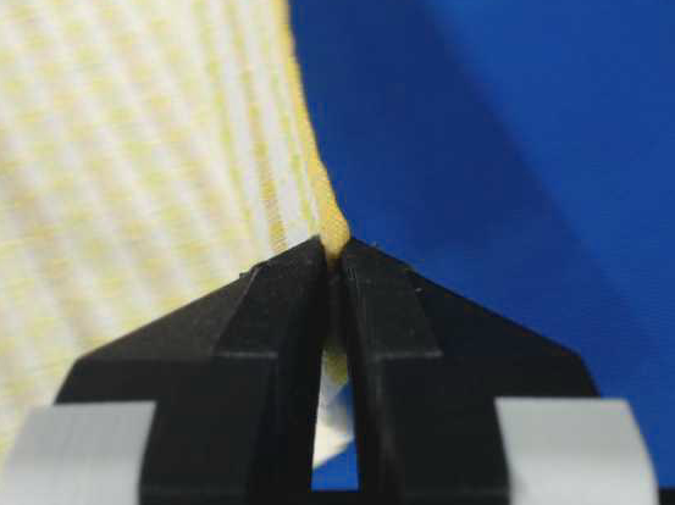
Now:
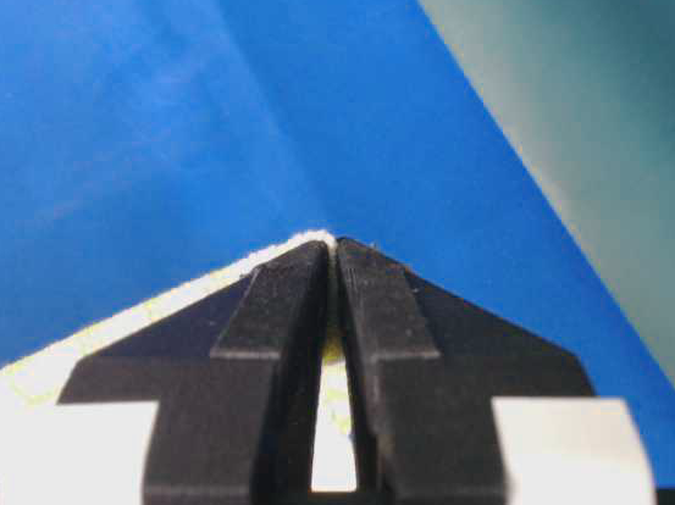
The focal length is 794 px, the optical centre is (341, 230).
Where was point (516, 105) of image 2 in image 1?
out of view
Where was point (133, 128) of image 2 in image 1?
out of view
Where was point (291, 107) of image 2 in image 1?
out of view
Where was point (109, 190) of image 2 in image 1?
out of view
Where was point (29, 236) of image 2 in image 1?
out of view
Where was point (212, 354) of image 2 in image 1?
on the gripper
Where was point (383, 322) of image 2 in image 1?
on the gripper
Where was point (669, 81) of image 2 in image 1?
out of view
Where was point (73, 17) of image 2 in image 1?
out of view
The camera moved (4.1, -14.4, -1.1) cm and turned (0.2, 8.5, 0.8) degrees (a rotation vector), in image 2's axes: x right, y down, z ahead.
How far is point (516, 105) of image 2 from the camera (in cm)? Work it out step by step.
Same point in image 1: out of view, so can't triangulate
Estimated depth ≈ 33.1 cm
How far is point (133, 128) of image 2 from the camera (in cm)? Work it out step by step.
Same point in image 1: out of view, so can't triangulate
Estimated depth ≈ 32.5 cm
